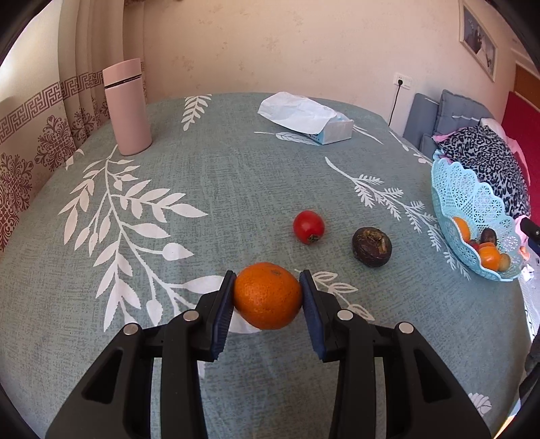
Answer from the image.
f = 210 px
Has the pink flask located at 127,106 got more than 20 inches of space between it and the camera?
no
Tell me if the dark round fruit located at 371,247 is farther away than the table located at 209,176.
no
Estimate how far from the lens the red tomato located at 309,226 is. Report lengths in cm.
17.4
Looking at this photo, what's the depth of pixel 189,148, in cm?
28.4
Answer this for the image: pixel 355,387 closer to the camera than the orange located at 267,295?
yes
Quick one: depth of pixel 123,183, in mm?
220
